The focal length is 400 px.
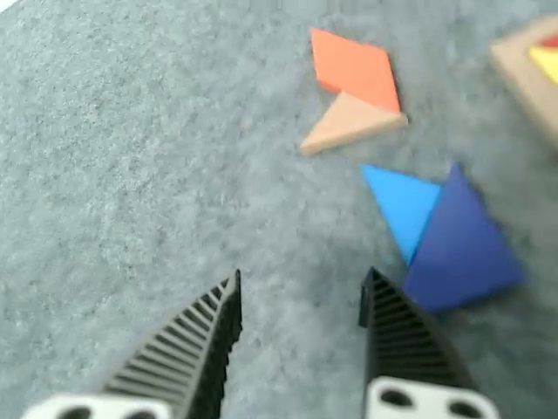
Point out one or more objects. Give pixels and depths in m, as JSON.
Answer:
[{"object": "orange parallelogram", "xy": [357, 69], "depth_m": 0.176}, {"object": "smaller light blue triangle", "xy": [405, 201], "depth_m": 0.147}, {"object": "dark blue triangle", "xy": [453, 245], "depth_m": 0.132}, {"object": "pale wooden triangle", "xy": [353, 125], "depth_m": 0.166}]

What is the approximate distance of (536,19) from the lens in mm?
156

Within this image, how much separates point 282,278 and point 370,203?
1.84 inches

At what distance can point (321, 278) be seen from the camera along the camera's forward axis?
0.156 metres

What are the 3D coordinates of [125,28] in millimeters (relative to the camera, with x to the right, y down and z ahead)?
(-93, -114, 257)

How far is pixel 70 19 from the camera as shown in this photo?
283 mm

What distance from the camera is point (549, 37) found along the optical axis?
0.144 metres

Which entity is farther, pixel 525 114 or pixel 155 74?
pixel 155 74

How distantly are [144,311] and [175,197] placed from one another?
5.6 cm

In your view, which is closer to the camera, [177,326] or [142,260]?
[177,326]

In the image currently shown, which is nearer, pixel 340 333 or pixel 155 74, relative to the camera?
pixel 340 333

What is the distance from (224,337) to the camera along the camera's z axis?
102 millimetres

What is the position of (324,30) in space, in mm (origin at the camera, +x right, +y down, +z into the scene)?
(27, -86, 196)

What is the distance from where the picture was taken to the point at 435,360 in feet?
0.276

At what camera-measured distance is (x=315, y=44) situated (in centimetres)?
18.9

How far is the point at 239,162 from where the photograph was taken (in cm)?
19.0

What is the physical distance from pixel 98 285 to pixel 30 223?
6.9 centimetres

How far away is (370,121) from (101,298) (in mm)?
153
